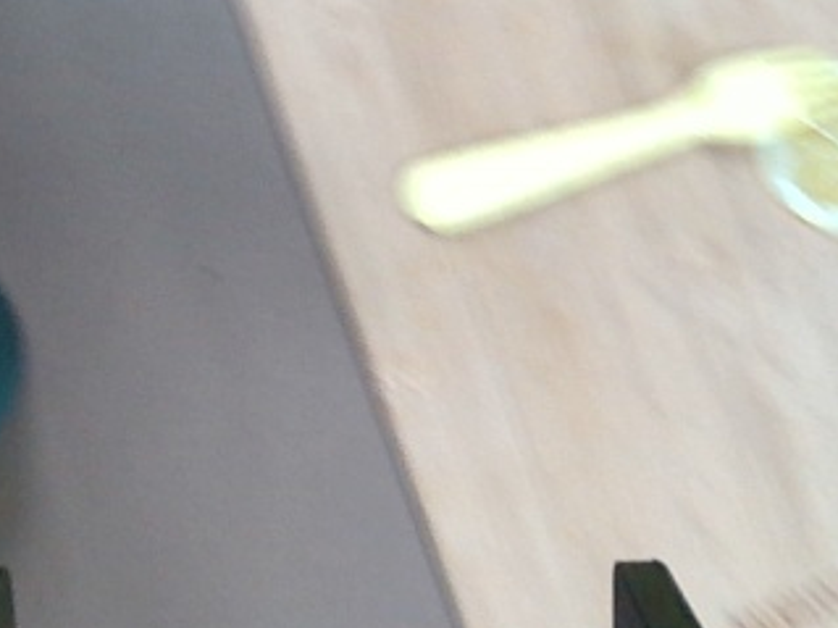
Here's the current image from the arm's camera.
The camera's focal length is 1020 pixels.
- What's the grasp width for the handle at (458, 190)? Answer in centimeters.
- 2.3 cm
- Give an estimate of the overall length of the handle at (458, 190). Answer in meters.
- 0.110 m
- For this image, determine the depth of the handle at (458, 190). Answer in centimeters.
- 34.2 cm
